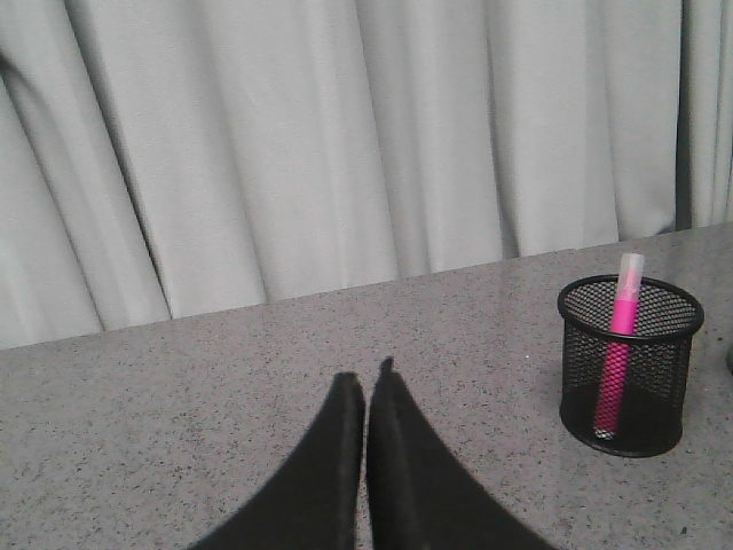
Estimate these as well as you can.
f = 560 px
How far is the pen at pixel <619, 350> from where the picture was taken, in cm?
35.6 cm
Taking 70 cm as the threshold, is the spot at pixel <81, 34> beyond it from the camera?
No
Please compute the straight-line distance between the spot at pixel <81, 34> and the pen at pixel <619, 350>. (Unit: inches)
20.5 in
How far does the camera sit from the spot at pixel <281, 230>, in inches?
25.7 in
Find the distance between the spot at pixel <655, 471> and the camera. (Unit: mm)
371 mm
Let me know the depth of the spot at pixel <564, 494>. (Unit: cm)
36.2 cm
